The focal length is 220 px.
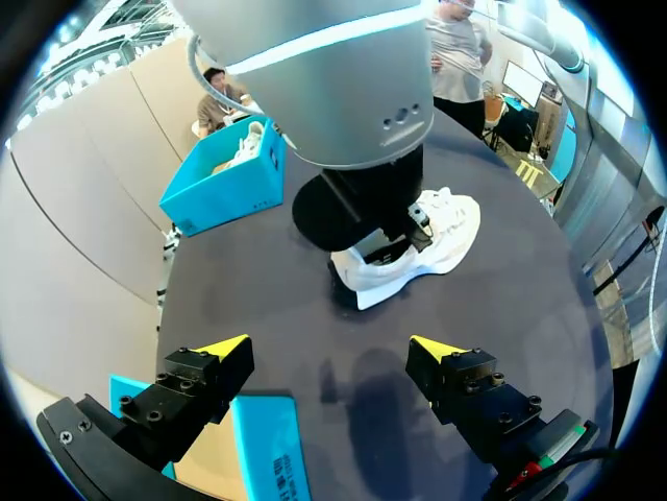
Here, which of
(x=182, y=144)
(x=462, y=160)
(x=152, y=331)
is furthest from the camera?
(x=182, y=144)

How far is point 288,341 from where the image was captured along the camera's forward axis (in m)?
0.323

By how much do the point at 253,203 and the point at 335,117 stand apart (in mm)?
453

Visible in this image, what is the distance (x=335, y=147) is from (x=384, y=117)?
28 millimetres

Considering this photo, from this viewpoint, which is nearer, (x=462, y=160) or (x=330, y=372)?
(x=330, y=372)

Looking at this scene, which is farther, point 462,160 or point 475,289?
point 462,160

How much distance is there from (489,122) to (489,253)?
171.9 centimetres

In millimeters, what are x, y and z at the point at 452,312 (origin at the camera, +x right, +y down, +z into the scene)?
(185, 87, 293)

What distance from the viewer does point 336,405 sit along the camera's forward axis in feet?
0.838

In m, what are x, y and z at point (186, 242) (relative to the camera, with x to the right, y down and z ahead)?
(-0.406, -0.037, 0.520)

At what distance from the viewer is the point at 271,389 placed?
0.282 m

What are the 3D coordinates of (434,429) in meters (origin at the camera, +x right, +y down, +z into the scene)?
(0.139, 0.235, 0.205)

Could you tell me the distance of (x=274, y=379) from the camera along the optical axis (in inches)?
11.46

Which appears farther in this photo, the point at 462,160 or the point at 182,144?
the point at 182,144

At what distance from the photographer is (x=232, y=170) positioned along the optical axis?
0.402m

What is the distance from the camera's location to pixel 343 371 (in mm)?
282

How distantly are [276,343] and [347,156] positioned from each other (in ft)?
1.008

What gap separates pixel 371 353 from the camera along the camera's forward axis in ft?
0.948

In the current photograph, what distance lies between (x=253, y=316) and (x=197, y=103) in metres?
2.543

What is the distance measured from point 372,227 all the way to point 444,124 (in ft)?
2.333

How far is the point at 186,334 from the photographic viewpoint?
36.1cm

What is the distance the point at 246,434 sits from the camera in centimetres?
22.8

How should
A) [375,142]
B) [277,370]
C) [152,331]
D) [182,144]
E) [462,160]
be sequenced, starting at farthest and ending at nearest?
[182,144] > [152,331] > [462,160] > [277,370] > [375,142]
